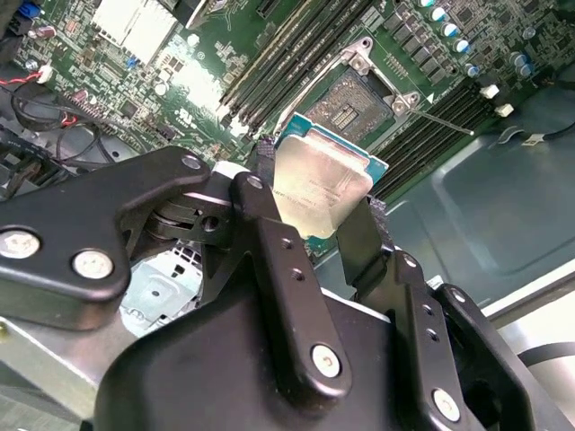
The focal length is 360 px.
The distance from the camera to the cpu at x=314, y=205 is 15 cm.
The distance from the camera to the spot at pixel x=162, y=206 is 10 cm.
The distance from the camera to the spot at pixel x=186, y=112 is 29 cm.
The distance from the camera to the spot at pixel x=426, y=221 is 28 cm.
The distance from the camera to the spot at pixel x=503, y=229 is 22 cm.
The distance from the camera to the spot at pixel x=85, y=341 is 6 cm.
